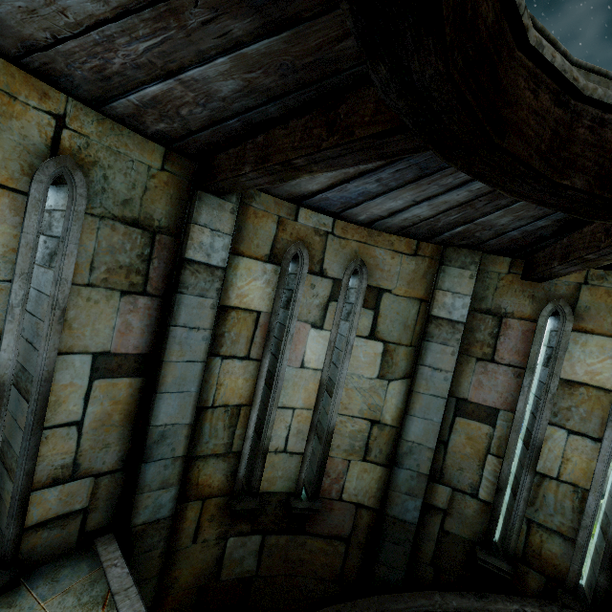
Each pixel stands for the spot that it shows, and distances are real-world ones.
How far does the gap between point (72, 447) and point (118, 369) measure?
0.79m

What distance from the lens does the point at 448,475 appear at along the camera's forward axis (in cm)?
438

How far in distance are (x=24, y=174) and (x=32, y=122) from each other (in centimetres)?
38

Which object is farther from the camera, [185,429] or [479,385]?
[479,385]

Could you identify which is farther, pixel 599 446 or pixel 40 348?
pixel 599 446

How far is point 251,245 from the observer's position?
378cm

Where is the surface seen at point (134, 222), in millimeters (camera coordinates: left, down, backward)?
(1648, -803, -2938)

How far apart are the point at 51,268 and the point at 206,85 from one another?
6.51ft

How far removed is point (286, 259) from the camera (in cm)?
398

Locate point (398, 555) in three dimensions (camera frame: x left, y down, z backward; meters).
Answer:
(-1.34, 3.61, -4.43)

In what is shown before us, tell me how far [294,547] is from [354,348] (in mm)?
3063

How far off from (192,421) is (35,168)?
110 inches

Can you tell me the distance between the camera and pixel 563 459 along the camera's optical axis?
3.90m

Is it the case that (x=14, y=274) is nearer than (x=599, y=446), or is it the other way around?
(x=14, y=274)

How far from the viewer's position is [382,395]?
4504mm

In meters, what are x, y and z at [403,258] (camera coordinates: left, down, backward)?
(-1.40, -0.68, -4.42)

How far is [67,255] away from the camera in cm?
255

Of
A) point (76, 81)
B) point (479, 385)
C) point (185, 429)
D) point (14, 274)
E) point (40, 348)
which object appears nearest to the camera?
point (76, 81)

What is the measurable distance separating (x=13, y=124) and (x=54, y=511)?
331 centimetres

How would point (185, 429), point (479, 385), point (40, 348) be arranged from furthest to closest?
1. point (479, 385)
2. point (185, 429)
3. point (40, 348)

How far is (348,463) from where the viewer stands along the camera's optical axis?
4.52m

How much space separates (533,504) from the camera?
4020mm

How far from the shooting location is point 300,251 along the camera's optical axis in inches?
160
